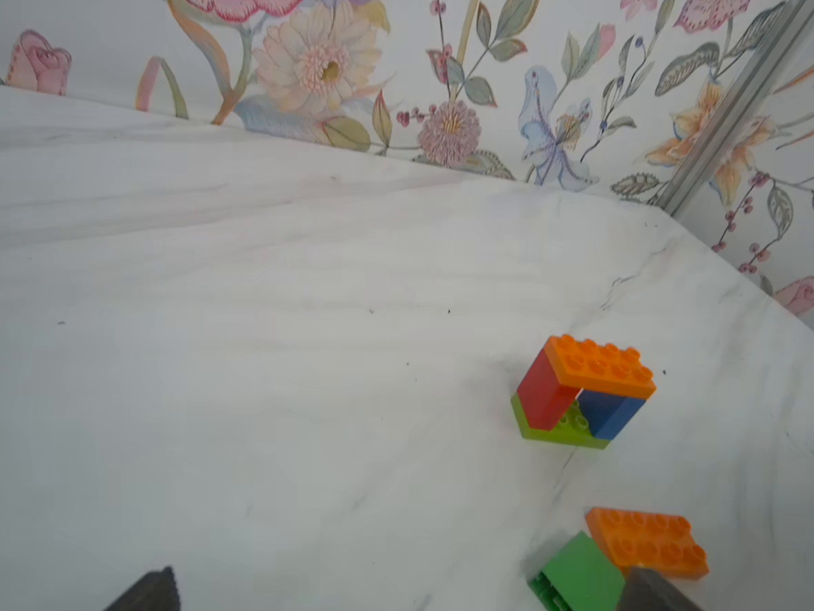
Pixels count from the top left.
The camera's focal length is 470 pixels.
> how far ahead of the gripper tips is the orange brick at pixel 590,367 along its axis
The orange brick at pixel 590,367 is 17.5 centimetres ahead.
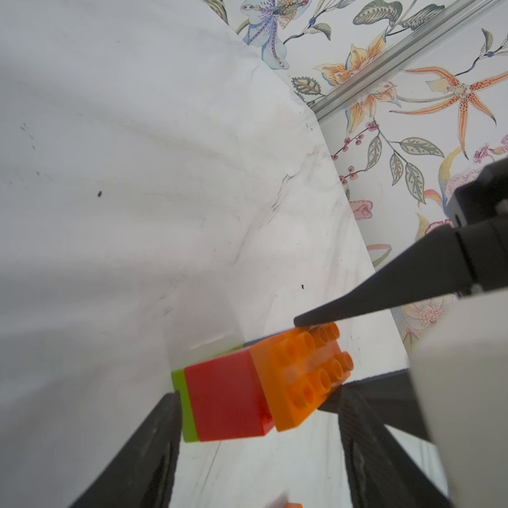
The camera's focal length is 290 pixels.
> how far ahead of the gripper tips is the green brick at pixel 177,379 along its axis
The green brick at pixel 177,379 is 3.5 centimetres ahead.
